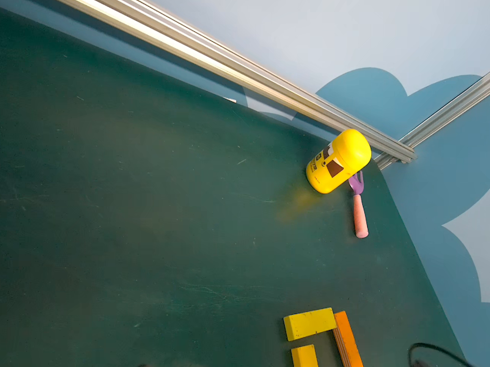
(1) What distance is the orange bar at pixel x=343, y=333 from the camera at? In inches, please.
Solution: 14.7 in
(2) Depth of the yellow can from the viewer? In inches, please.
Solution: 17.2 in
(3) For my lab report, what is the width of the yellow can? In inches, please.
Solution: 2.6 in
